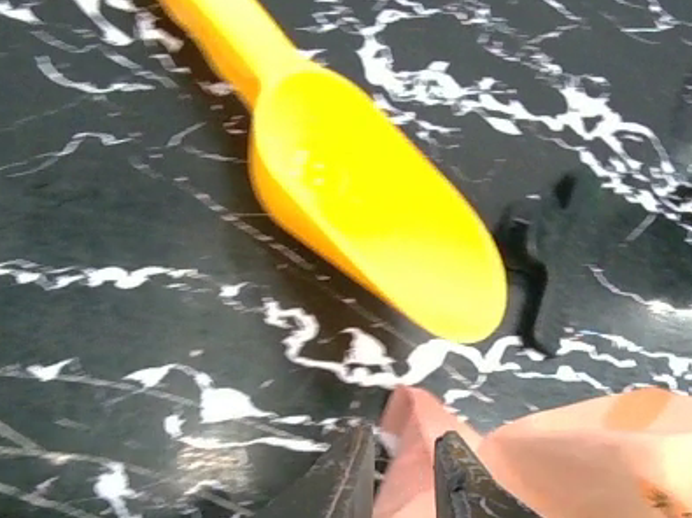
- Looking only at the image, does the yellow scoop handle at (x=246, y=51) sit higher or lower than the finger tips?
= higher
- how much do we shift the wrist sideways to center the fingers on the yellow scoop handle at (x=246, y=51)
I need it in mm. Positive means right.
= -60
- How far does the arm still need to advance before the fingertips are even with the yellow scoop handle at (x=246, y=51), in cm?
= 16.6
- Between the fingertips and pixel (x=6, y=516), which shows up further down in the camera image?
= pixel (x=6, y=516)
